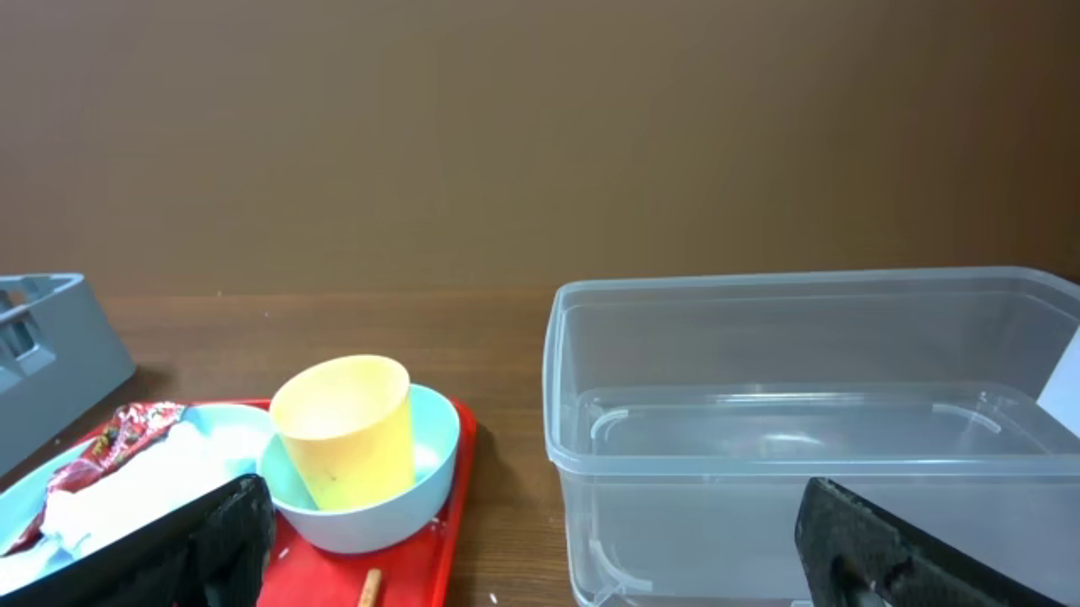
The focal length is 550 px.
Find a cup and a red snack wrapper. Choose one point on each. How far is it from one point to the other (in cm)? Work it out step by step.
Cup: at (340, 407), depth ≈ 31.3 cm
Red snack wrapper: at (140, 422), depth ≈ 40.1 cm
Offset in the image plane ≈ 18.2 cm
Depth offset = 40.1 - 31.3 = 8.8 cm
Distance = √(offset in the image plane² + depth offset²) = √(18.2² + 8.8²) = 20.2 cm
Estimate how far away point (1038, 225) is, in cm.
55.7
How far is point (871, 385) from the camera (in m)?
0.407
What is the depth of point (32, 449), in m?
0.423
